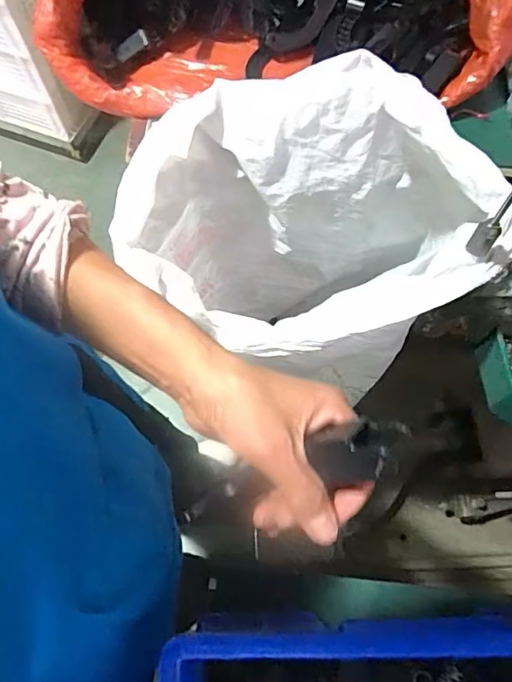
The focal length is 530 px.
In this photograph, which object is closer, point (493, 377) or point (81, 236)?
point (81, 236)

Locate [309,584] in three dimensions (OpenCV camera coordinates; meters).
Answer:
(0.047, 0.214, 0.477)

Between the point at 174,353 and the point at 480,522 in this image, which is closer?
the point at 174,353

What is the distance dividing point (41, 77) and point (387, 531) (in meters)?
1.29

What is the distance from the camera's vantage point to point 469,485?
0.96 m

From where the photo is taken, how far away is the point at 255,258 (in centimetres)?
87.6

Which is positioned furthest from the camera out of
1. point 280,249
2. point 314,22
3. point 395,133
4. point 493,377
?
point 280,249

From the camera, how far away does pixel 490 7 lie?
1.772 ft

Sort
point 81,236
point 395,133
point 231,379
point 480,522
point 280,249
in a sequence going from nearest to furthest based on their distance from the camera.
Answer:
point 231,379 < point 81,236 < point 395,133 < point 280,249 < point 480,522

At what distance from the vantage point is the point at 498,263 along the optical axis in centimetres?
37.0

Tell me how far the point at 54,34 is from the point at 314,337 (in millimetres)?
516

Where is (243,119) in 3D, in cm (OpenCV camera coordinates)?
(-1.4, -24.7, 58.4)

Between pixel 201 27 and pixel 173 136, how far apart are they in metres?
0.23

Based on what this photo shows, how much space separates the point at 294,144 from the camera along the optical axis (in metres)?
0.59

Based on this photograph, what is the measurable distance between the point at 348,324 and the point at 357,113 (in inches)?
10.50

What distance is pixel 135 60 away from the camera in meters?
0.70

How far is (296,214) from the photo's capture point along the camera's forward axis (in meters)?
0.67

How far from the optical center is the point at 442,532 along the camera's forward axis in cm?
104.4

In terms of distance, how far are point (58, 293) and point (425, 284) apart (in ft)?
0.83

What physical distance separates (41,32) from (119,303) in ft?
1.65

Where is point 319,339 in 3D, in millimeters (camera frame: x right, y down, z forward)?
(51, -2, 427)

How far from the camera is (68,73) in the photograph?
65.4cm
